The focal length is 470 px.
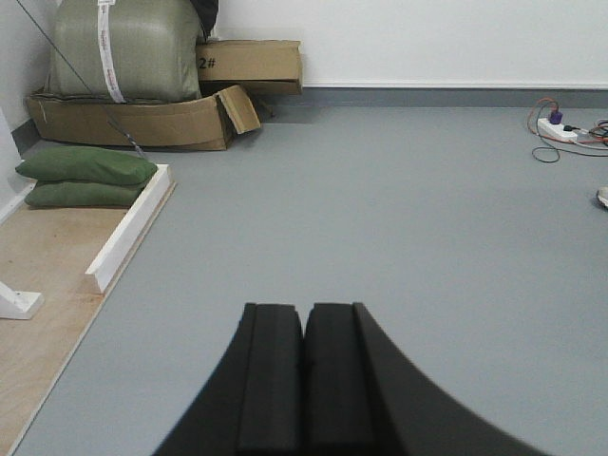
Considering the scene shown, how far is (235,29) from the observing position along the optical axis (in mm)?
2425

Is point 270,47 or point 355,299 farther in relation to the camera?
point 270,47

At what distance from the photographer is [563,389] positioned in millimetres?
1122

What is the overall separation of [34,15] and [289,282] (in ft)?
6.219

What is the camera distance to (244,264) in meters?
1.520

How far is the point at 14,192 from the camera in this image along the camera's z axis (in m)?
1.831

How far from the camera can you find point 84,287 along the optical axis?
1434 mm

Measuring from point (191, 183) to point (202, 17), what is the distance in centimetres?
83.4

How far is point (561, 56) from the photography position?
235.8 cm

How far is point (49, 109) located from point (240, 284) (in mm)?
1332

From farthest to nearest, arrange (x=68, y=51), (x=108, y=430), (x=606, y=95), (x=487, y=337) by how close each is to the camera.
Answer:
(x=606, y=95) → (x=68, y=51) → (x=487, y=337) → (x=108, y=430)

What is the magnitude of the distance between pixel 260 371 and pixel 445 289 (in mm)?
1384

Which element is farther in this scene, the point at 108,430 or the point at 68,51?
the point at 68,51

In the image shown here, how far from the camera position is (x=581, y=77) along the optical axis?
241.2cm

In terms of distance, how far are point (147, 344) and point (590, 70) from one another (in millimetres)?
2420

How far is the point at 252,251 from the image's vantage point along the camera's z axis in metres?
1.578

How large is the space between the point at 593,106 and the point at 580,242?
126.1cm

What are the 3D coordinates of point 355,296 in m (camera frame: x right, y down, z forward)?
(0.153, 0.244, 1.361)

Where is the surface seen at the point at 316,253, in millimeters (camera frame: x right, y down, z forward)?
(47, 135, 1560)

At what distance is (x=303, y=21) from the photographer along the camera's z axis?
2.366m

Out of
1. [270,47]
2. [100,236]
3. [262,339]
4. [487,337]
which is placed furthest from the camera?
[270,47]

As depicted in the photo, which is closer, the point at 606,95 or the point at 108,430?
the point at 108,430

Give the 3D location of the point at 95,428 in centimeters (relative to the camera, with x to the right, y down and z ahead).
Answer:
(-46.5, 48.7, 106.9)
